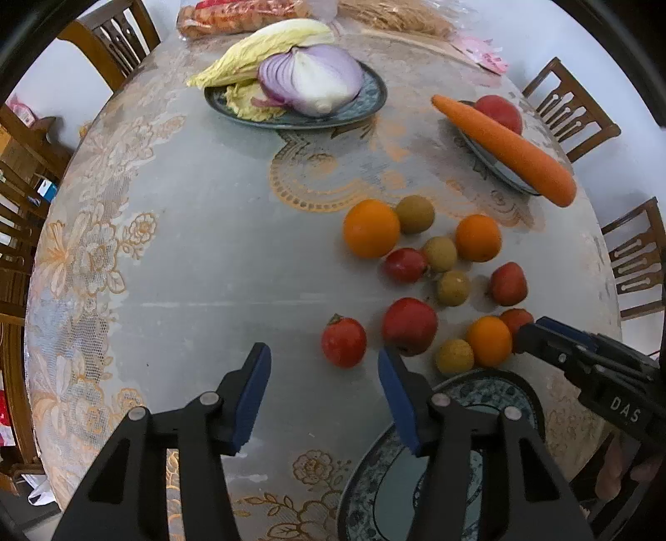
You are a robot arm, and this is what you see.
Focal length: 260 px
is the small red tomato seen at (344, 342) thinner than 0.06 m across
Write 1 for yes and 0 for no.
1
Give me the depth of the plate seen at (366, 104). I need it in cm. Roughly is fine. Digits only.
19
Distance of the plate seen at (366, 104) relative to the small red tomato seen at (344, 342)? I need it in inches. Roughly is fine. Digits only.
8
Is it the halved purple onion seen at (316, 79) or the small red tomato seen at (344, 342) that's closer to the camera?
small red tomato
